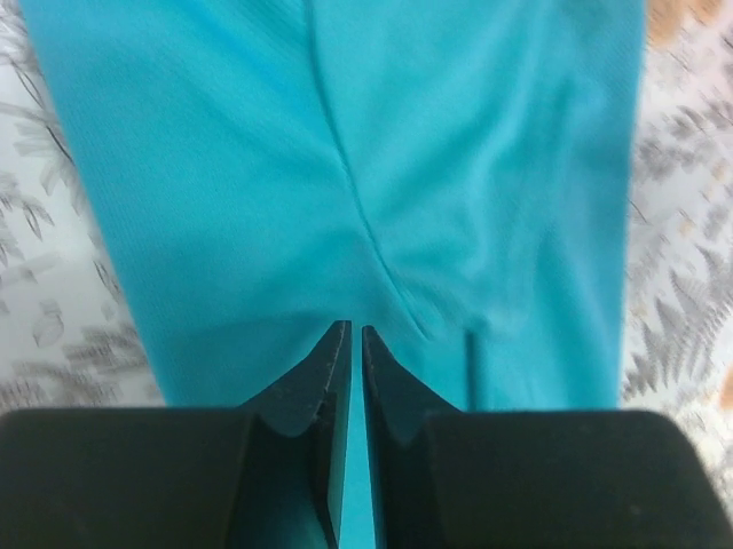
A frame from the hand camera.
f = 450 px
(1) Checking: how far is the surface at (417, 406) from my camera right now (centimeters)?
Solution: 8.0 centimeters
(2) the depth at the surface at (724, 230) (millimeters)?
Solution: 291 millimeters
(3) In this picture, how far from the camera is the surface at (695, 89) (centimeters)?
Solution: 23.8 centimeters
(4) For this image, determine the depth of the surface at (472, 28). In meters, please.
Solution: 0.161 meters
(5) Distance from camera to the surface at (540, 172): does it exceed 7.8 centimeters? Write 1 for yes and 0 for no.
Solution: 1
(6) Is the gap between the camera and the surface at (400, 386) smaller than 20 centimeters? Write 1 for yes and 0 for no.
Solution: 1
